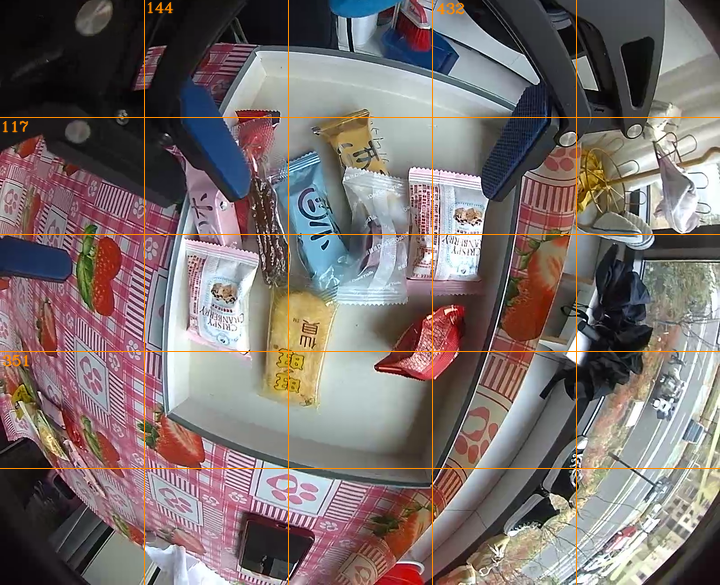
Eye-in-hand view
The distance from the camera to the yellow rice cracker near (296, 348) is 16 centimetres.
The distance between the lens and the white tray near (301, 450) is 17 centimetres.
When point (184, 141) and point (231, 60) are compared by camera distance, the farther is point (231, 60).
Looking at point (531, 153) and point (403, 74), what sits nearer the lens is point (531, 153).
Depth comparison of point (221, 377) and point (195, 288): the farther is point (221, 377).
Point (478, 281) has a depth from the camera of 17 centimetres.
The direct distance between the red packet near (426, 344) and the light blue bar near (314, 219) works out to 10 centimetres.
